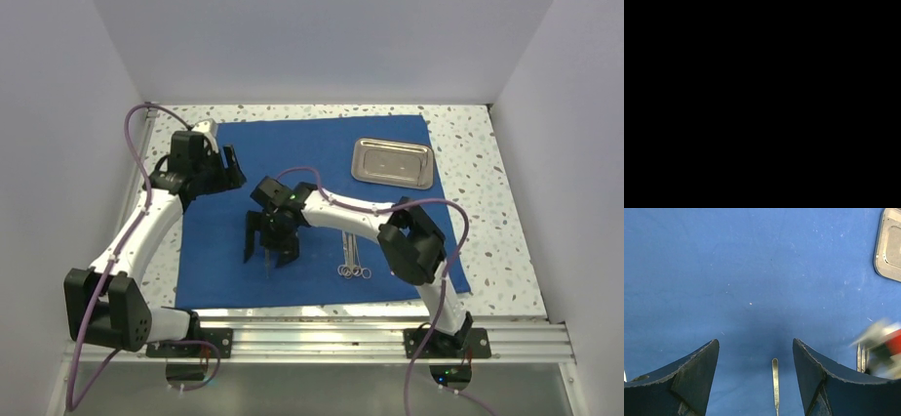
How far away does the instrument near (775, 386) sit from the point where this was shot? 31.5 centimetres
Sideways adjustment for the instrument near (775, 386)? right 2.7 centimetres
